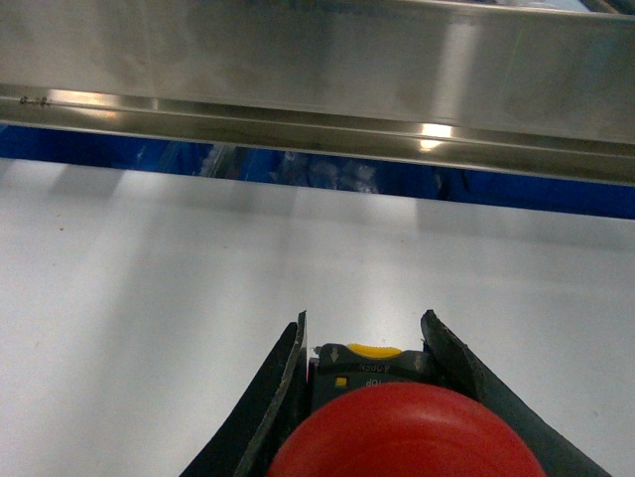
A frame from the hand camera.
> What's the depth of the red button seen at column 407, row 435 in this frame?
5.9 centimetres
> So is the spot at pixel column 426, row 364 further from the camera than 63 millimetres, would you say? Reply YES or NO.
YES
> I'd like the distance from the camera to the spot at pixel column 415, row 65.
21.9 centimetres
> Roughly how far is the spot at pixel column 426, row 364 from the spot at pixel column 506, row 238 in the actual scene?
28.9 centimetres
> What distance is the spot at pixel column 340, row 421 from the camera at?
6.0 centimetres
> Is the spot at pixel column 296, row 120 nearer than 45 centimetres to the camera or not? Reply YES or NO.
YES
